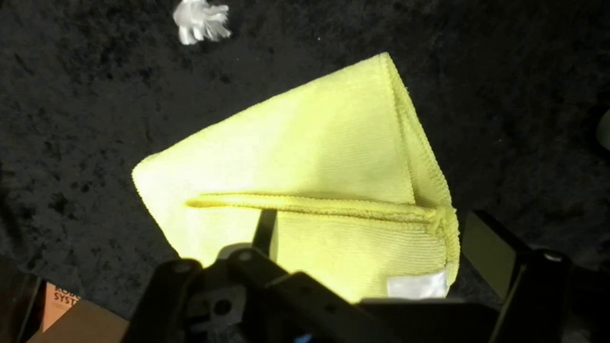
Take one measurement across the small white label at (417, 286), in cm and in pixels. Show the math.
Actual size ≈ 3.5 cm
Edges: (386, 291), (446, 283)
Apparent size = √((446 − 386)² + (291 − 283)²) = 61 px
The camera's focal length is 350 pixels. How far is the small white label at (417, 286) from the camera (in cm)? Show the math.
Depth = focal length × actual size ÷ apparent size = 350 × 3.5 ÷ 61 = 20.1 cm
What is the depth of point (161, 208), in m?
0.219
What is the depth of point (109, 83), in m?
0.223
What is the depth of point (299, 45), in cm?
19.8
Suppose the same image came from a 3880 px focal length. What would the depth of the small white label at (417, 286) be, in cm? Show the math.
Depth = focal length × actual size ÷ apparent size = 3880 × 3.5 ÷ 61 = 222.6 cm
